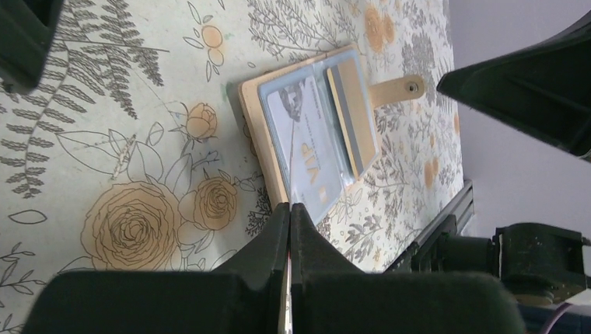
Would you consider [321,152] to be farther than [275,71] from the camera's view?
Yes

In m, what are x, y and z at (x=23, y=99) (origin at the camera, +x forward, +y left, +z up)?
(0.104, 0.085, 0.021)

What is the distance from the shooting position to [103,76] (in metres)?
0.123

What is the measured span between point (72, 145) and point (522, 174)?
74.8cm

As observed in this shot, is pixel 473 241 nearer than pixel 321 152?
No

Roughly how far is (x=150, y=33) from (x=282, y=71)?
3.18 inches

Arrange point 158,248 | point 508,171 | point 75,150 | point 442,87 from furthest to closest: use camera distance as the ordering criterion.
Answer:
point 508,171
point 442,87
point 158,248
point 75,150

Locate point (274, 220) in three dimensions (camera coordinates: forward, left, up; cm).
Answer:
(11.9, 0.7, -1.9)

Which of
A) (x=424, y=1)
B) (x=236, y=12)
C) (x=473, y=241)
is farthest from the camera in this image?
(x=424, y=1)

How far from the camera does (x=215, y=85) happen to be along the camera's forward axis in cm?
16.6

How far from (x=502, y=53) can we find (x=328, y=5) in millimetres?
513

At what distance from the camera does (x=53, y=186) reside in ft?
0.359

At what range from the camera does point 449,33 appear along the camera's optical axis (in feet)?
1.992

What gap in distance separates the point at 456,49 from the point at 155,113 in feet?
2.199

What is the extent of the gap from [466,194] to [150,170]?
0.662 metres

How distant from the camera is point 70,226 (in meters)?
0.113

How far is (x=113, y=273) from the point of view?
0.034m

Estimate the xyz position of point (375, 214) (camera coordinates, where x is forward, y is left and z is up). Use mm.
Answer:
(309, -74, -44)

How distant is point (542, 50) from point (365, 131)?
0.127m

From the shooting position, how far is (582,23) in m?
0.196

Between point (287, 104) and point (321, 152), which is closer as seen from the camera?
point (287, 104)

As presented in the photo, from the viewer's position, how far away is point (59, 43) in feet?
0.369

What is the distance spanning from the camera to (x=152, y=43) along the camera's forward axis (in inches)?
5.50
